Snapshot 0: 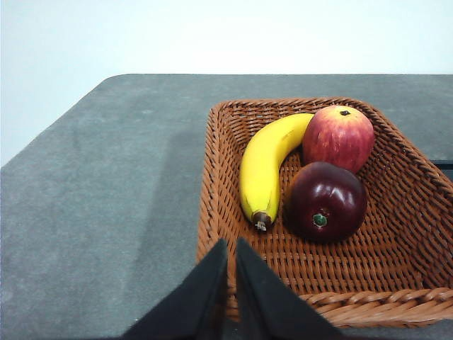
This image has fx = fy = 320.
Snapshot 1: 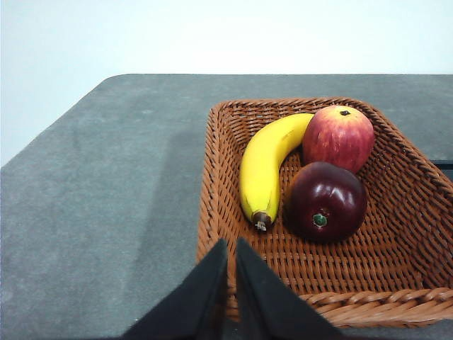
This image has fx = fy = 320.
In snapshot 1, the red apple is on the right.
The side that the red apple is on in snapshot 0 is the right.
